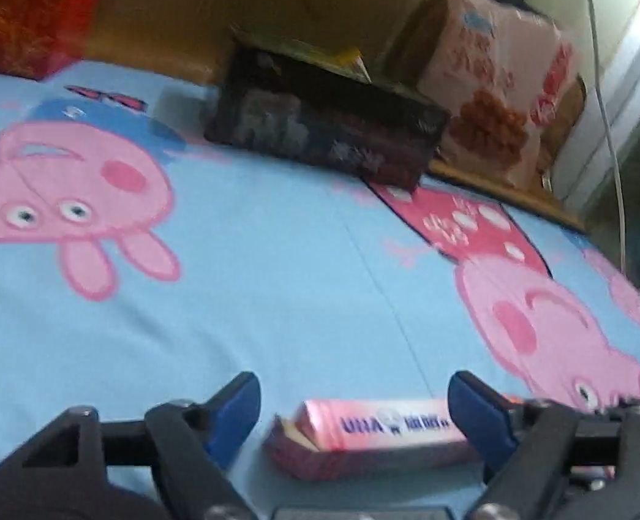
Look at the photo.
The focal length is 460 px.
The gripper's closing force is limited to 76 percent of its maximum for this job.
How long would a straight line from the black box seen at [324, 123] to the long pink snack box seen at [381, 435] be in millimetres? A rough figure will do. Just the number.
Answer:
266
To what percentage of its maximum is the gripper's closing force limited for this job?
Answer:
The gripper's closing force is limited to 76 percent of its maximum.
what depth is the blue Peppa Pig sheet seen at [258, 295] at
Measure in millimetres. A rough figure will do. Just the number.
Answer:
220
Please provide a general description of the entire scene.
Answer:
A light blue cloth printed with pink cartoon pigs covers the surface, and a small pink carton with an open end flap lies between the two fingers of a gripper. Farther back are a dark box and a pale pink package with a picture of brown food on it. A thin pale cord hangs at the right side.
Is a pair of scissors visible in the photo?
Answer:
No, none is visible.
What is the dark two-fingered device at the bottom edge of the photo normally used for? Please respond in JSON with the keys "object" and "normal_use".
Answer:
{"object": "gripper", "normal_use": "grasping and holding objects"}
